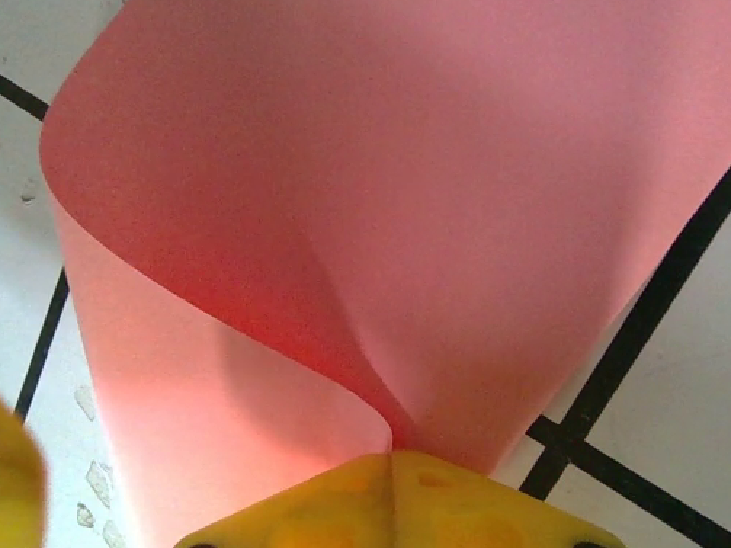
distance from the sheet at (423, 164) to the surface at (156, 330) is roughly 6.2 centimetres
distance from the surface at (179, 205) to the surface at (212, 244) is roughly 1.1 centimetres
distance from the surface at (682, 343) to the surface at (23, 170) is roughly 13.2 centimetres
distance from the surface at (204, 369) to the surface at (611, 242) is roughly 7.4 centimetres
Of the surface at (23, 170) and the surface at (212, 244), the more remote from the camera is the surface at (23, 170).
